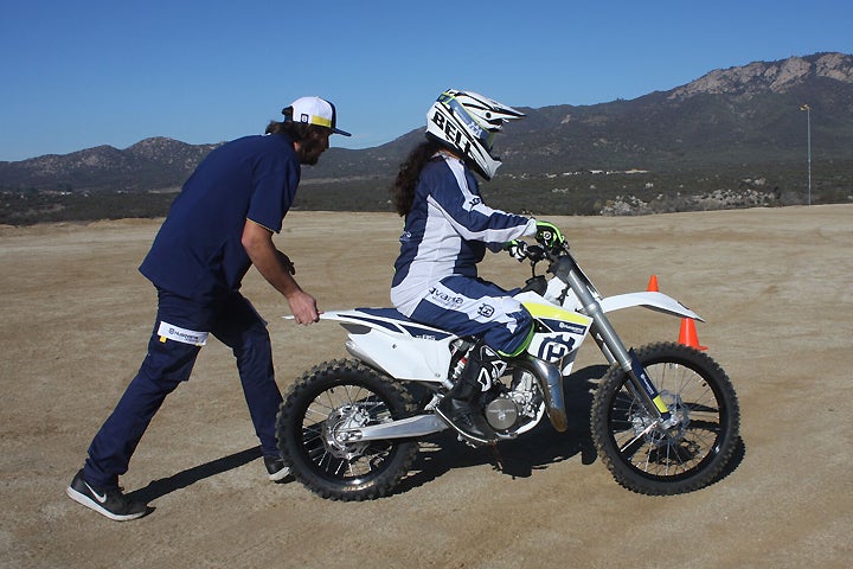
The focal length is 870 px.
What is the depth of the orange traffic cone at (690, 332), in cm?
775.8
